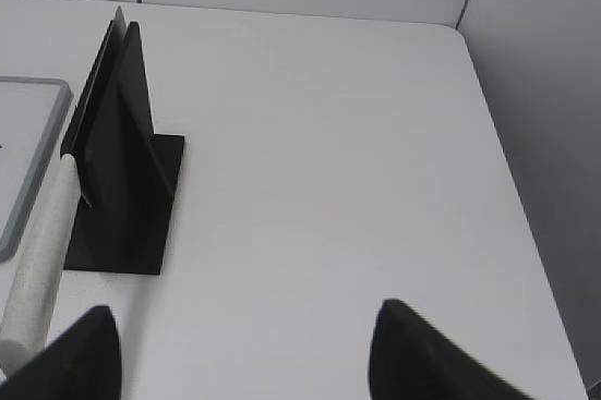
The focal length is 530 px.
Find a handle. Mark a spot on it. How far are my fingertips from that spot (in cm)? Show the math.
Where the fingertips would meet: at (248, 346), depth ≈ 12.1 cm
Handle: at (29, 304), depth ≈ 26.4 cm
Ahead = object depth - fingertip depth = 26.4 - 12.1 = 14.3 cm
Right of the fingertips ≈ -10.8 cm
Down from the fingertips ≈ 0.9 cm
Straight-line distance = √(ahead² + right² + down²) = √(14.3² + (-10.8)² + 0.9²) = 17.9 cm
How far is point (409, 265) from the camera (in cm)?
43.2
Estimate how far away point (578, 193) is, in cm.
60.2
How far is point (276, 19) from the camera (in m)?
0.65
